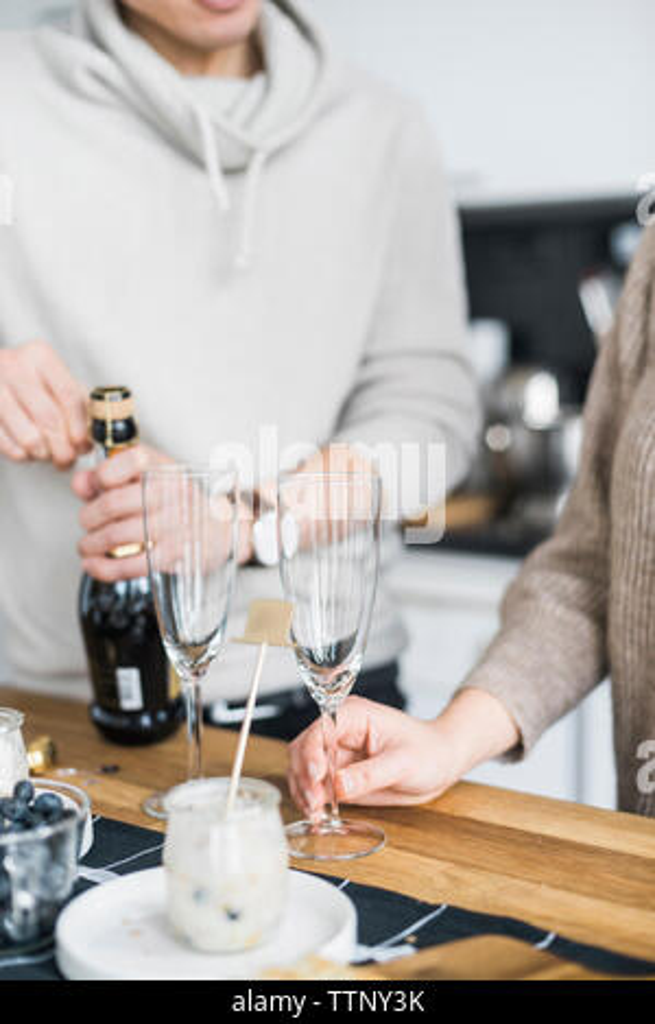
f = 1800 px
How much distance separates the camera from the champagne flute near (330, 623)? Approximately 108.4 centimeters.
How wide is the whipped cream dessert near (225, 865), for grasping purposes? Probably around 6.2 centimeters.
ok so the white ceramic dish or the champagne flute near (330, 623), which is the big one I think the champagne flute.
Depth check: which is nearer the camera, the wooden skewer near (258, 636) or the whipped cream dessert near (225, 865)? The whipped cream dessert, I think.
